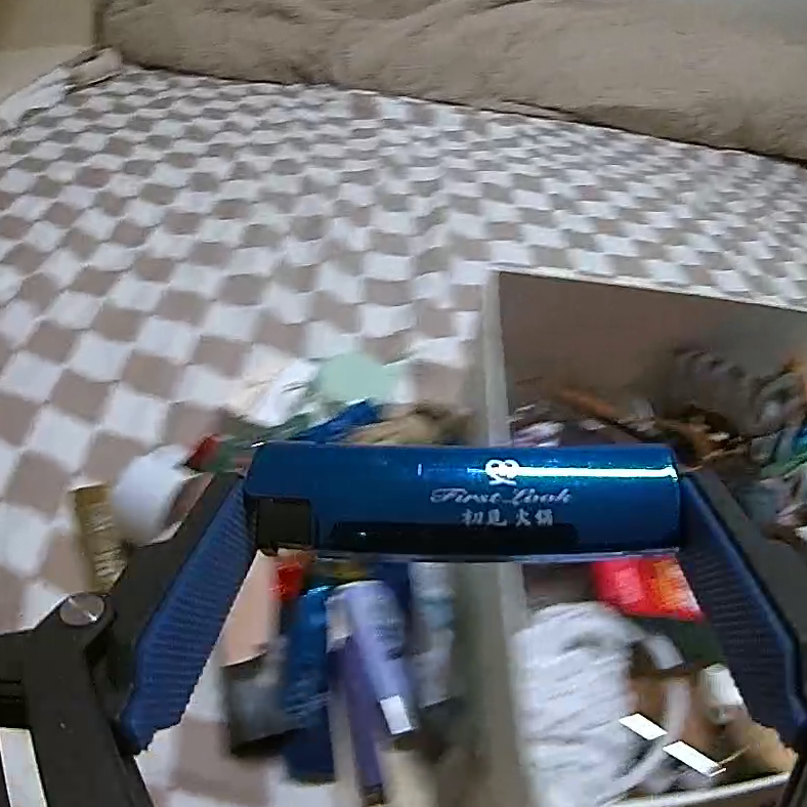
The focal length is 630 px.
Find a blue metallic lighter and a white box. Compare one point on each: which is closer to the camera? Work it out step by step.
Blue metallic lighter: pixel (313, 497), depth ≈ 10.0 cm
White box: pixel (547, 330), depth ≈ 35.1 cm
Comparison: 10.0 < 35.1
Closer to the camera: blue metallic lighter
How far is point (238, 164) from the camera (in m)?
0.627
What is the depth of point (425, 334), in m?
0.467
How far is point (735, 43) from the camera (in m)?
0.967
